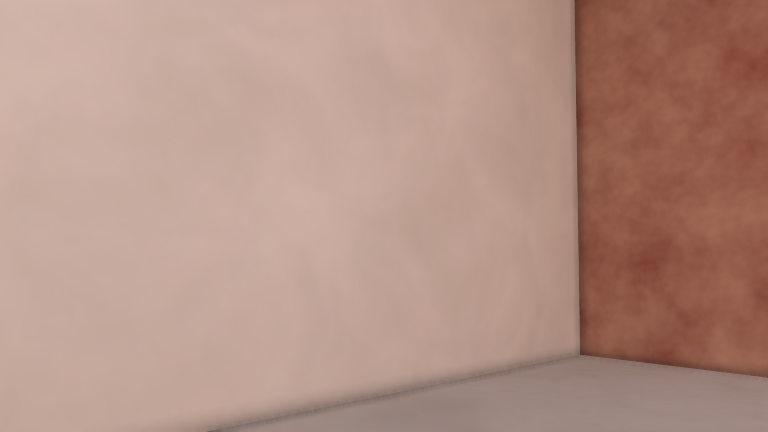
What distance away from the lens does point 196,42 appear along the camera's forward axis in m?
1.057

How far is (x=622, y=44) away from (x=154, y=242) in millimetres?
1820

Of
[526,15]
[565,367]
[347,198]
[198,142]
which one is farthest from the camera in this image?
[526,15]

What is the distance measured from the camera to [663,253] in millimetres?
1920

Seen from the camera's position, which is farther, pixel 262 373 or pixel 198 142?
pixel 262 373

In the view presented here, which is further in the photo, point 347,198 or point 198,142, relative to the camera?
point 347,198

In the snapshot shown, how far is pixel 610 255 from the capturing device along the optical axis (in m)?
2.047

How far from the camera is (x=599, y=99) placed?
83.63 inches

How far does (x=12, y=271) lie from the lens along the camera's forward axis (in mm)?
827

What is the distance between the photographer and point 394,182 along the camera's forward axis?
1.425 metres

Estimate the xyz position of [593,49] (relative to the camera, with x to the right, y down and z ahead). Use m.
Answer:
(0.803, -0.638, 2.157)

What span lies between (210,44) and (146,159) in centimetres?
26.4

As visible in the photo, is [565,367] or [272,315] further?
[565,367]

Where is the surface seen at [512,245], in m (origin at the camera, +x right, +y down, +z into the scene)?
(0.412, 0.095, 1.804)

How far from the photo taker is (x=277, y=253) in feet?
3.808

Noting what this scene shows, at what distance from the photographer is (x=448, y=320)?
155.0 centimetres

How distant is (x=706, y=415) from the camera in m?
1.214

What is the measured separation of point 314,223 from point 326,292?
0.156 m

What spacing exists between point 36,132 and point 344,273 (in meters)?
0.667

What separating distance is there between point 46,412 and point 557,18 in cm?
200.9

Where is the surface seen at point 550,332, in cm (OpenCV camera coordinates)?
(57.6, 40.3, 194.8)

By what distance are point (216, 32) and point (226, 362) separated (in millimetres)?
633

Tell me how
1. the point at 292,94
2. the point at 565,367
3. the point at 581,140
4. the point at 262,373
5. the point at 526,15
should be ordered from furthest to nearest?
the point at 581,140 > the point at 526,15 > the point at 565,367 > the point at 292,94 > the point at 262,373
